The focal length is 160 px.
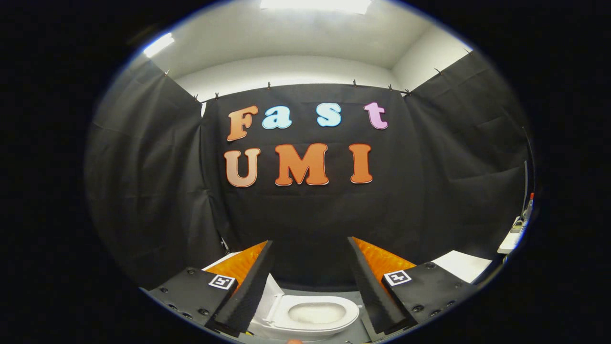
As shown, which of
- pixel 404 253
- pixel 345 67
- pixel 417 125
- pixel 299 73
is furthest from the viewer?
pixel 345 67

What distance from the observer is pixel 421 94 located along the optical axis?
108.1 cm

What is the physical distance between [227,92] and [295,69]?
89.2cm

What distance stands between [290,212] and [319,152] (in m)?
0.52

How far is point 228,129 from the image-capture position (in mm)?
1206

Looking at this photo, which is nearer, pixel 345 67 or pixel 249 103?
pixel 249 103

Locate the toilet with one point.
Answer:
(315,315)

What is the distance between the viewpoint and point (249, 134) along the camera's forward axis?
1.18 m

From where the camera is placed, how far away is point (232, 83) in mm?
1430

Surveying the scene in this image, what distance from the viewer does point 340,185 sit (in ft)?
3.44

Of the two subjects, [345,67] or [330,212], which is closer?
[330,212]

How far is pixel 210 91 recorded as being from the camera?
141.8 centimetres

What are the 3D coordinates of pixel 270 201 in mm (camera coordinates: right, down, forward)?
(-277, 185, 1075)

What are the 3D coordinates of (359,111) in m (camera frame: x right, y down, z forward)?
(0.422, -0.658, 1.169)

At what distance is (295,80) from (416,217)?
190.8 cm

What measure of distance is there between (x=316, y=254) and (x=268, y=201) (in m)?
0.56

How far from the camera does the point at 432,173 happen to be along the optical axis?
997mm

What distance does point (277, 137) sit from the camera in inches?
44.60
